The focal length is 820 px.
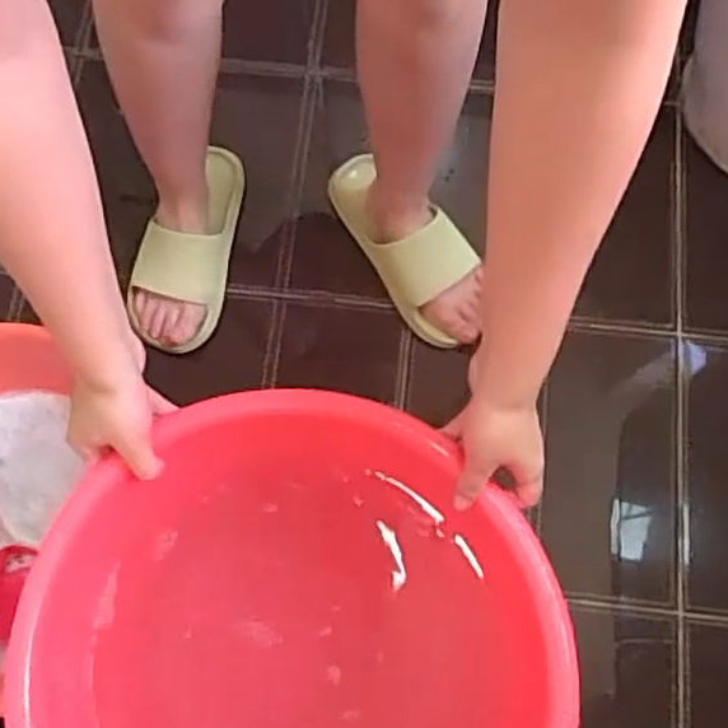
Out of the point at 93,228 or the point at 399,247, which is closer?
the point at 93,228

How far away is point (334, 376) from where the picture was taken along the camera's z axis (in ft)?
4.31

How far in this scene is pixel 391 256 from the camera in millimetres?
926

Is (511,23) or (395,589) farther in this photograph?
(395,589)

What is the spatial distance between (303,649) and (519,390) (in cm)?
28.5

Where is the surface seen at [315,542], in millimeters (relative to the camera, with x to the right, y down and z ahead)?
(-40, 142, 646)

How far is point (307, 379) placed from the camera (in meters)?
1.31

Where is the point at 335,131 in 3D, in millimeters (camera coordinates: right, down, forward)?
(-36, -284, 1001)

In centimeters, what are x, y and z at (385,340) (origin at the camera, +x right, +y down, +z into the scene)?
(3.2, -3.8, 132.8)

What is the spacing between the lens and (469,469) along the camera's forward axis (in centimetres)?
54.2

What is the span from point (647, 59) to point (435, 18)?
0.989ft

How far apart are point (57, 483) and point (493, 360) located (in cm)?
59.1

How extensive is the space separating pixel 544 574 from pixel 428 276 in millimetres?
443

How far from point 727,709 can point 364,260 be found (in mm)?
791

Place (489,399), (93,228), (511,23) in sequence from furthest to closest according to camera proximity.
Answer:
(489,399)
(93,228)
(511,23)

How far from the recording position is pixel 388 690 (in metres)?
0.59

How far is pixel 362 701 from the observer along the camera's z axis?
593 mm

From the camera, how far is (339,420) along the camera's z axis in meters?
0.61

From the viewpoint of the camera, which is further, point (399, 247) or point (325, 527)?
point (399, 247)

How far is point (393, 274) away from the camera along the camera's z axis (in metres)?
0.93

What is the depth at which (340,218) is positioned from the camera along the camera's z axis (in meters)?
0.97

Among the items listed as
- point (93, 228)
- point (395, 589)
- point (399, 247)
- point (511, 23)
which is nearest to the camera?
point (511, 23)

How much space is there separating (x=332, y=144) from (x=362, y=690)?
64.9 centimetres
